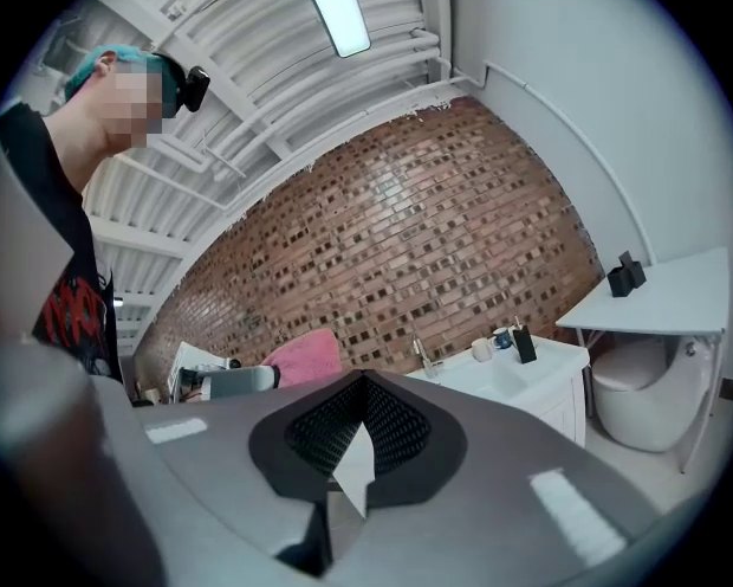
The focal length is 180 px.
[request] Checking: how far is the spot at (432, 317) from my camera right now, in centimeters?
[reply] 95.5 centimeters.
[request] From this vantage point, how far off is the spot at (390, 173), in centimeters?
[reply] It's about 104.6 centimeters away.
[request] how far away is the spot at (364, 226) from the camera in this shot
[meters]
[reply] It's roughly 1.076 meters from the lens.
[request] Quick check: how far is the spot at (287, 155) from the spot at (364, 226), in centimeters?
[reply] I get 108.5 centimeters.
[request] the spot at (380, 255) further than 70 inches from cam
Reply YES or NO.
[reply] NO.
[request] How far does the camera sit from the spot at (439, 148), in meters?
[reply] It's about 0.965 meters away.
